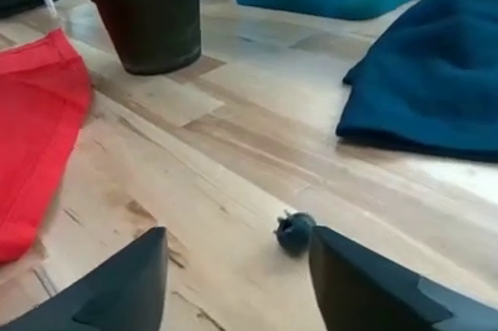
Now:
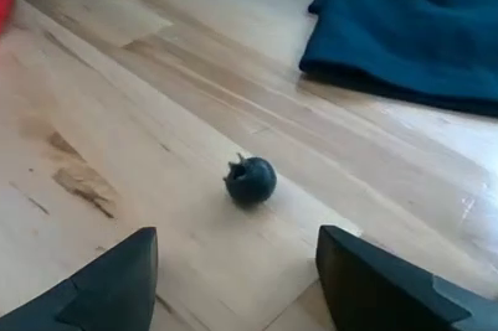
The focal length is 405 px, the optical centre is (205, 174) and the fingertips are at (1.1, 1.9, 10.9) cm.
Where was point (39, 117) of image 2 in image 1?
[118, 188]
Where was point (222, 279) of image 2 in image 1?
[277, 315]
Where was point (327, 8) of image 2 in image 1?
[358, 78]
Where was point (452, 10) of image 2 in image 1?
[474, 71]
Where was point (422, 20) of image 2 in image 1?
[447, 82]
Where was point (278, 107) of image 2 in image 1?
[319, 168]
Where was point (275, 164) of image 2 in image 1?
[316, 217]
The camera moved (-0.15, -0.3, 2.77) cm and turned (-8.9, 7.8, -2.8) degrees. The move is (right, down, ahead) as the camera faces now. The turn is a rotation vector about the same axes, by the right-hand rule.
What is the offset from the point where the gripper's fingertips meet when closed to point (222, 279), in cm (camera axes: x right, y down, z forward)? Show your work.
Same point in image 1: (277, 315)
Lens distortion: small
With the camera's turn undone = (277, 315) rotated by (8.9, -7.8, 2.8) degrees = (214, 248)
Disparity in y = 248 - 279 = -31 px
Pixels from centre = 248 - 174 = 74 px
Depth = (focal length * move down - pixels from centre * move ahead) / disparity = (405 * (-0.3) - 74 * 2.77) / (-31) = (-121.5 - 204.98) / (-31) = -326.48 / (-31) = 10.5 cm
Right of the camera = (x - centre x) * depth / focal length = (222 - 205) * 10.5 / 405 = 0.4 cm
Down from the camera = (y - centre y) * depth / focal length = (279 - 174) * 10.5 / 405 = 2.7 cm
From the fingertips = (right, down, depth) - fingertips = (0.4, 2.7, 10.5) - (1.1, 1.9, 10.9) = (-0.7, 0.8, -0.4) cm
Between the fingers? yes
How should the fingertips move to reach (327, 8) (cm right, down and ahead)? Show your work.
Same point in image 1: (358, 78)
Lens distortion: small
With the camera's turn undone = (358, 78) rotated by (8.9, -7.8, 2.8) degrees = (309, 21)
Disparity in x = 309 - 327 = -18 px
Pixels from centre = 309 - 205 = 104 px
Depth = (focal length * move right - pixels from centre * move ahead) / disparity = (405 * (-0.15) - 104 * 2.77) / (-18) = (-60.75 - 288.08) / (-18) = -348.83 / (-18) = 19.4 cm
Right of the camera = (x - centre x) * depth / focal length = (327 - 205) * 19.4 / 405 = 5.8 cm
Down from the camera = (y - centre y) * depth / focal length = (8 - 174) * 19.4 / 405 = -8.0 cm
From the fingertips = (right, down, depth) - fingertips = (5.8, -8.0, 19.4) - (1.1, 1.9, 10.9) = (4.7, -9.9, 8.5) cm
Between the fingers? no
